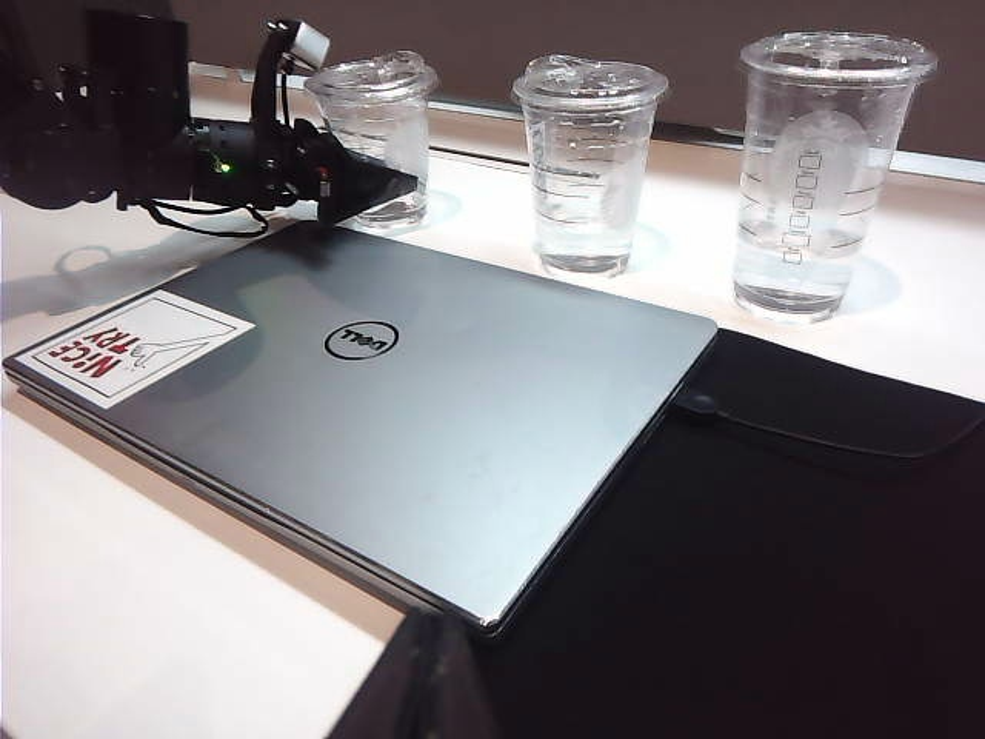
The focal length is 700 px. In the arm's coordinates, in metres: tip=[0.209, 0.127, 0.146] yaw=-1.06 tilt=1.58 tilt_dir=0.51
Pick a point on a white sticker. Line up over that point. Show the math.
White sticker: at (130, 347)
Spot straight below the gripper: below the picture
Offset right in the picture ~ -0.198 m
Offset up in the picture ~ 0.263 m
Picture right, in the arm's axes = (cos(yaw), sin(yaw)) = (cos(-1.06), sin(-1.06)) = (0.489, -0.872)
Picture up, in the arm's axes = (-sin(yaw), cos(yaw)) = (0.872, 0.489)
Move = offset right * picture right + offset up * picture up = -0.198 * (0.489, -0.872) + 0.263 * (0.872, 0.489) = (0.133, 0.301) m
Target = tip + move = (0.209, 0.127) + (0.133, 0.301) = (0.342, 0.428) m
Length of the move = sqrt(0.133**2 + 0.301**2) = 0.329 m
Lined up before moving (within 0.02 m)? 0.329 >= 0.02, so no
